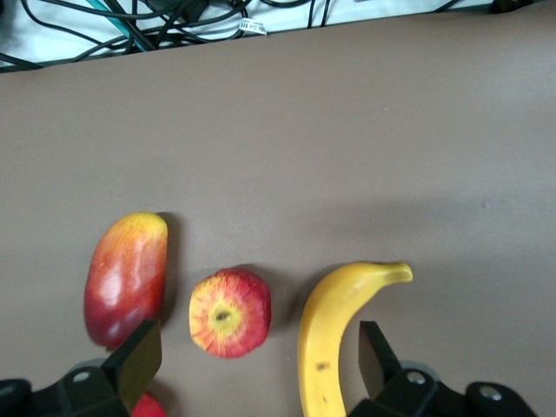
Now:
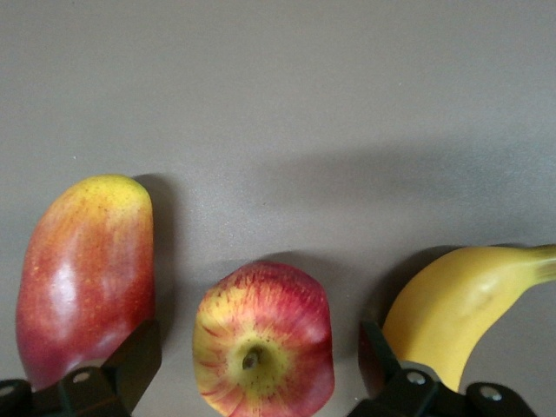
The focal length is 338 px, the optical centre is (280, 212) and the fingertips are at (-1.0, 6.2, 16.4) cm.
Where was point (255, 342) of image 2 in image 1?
[224, 306]
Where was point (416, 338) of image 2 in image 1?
[316, 311]
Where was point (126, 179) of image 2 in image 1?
[154, 215]
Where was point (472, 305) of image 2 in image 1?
[347, 295]
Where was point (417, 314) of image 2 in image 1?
[318, 299]
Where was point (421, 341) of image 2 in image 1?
[318, 313]
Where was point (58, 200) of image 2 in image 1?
[115, 225]
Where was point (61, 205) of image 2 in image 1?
[117, 229]
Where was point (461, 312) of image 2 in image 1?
[341, 298]
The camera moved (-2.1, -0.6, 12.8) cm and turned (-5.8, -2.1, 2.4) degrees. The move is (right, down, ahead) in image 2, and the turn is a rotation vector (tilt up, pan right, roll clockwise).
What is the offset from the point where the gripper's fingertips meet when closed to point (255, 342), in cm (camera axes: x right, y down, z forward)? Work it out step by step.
In image 1: (224, 306)
Lens distortion: small
Without the rotation = (224, 306) rotated by (5.8, 2.1, -2.4) degrees = (241, 272)
Parallax in y = 272 - 342 = -70 px
Pixels from centre = 272 - 212 = 60 px
Depth = (focal length · move down - pixels from centre · move ahead) / parallax = (338 · (-0.6) - 60 · 12.8) / (-70) = (-202.8 - 768) / (-70) = -970.8 / (-70) = 13.9 cm
Right of the camera = (x - centre x) · depth / focal length = (255 - 280) · 13.9 / 338 = -1.0 cm
Down from the camera = (y - centre y) · depth / focal length = (342 - 212) · 13.9 / 338 = 5.3 cm
From the fingertips = (right, down, depth) - fingertips = (-1.0, 5.3, 13.9) - (-1.0, 6.2, 16.4) = (0.0, -0.9, -2.5) cm
Between the fingers? maybe
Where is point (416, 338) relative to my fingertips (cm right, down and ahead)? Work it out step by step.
In image 1: (316, 311)
Lens distortion: small
Without the rotation = (316, 311) rotated by (5.8, 2.1, -2.4) degrees = (331, 273)
Parallax in x = 331 - 416 = -85 px
Pixels from centre = 331 - 280 = 51 px
Depth = (focal length · move right - pixels from centre · move ahead) / parallax = (338 · (-2.1) - 51 · 12.8) / (-85) = (-709.8 - 652.8) / (-85) = -1362.6 / (-85) = 16.0 cm
Right of the camera = (x - centre x) · depth / focal length = (416 - 280) · 16.0 / 338 = 6.4 cm
Down from the camera = (y - centre y) · depth / focal length = (338 - 212) · 16.0 / 338 = 6.0 cm
From the fingertips = (right, down, depth) - fingertips = (6.4, 6.0, 16.0) - (-1.0, 6.2, 16.4) = (7.4, -0.2, -0.4) cm
Between the fingers? no
